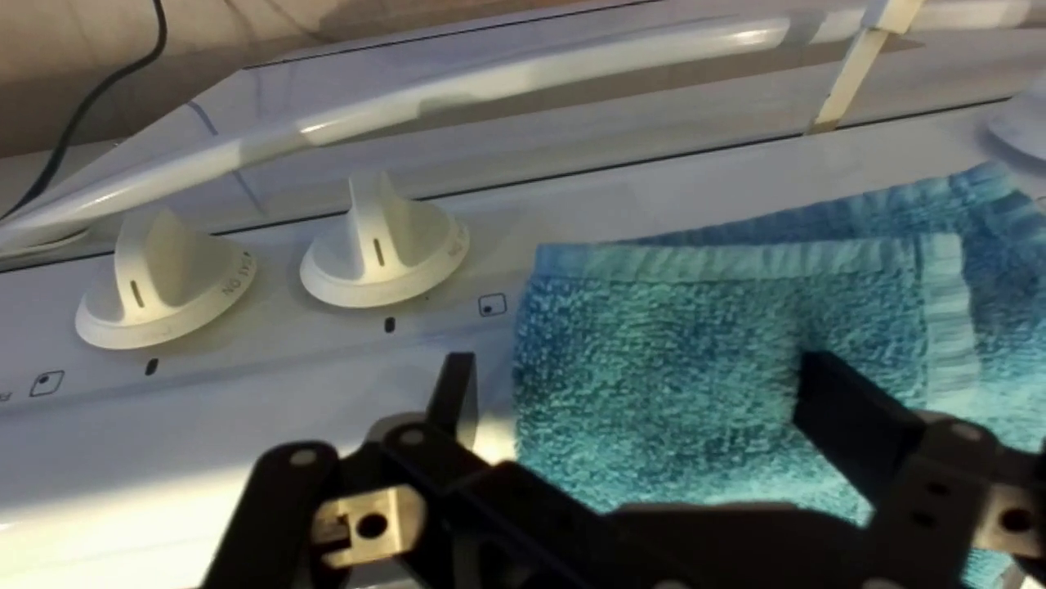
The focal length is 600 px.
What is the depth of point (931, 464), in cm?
9.3
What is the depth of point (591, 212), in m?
0.23
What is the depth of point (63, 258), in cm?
25.6
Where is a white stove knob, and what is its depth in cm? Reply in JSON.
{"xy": [176, 279], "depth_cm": 19.6}
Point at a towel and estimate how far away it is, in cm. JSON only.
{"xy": [623, 418], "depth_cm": 14.3}
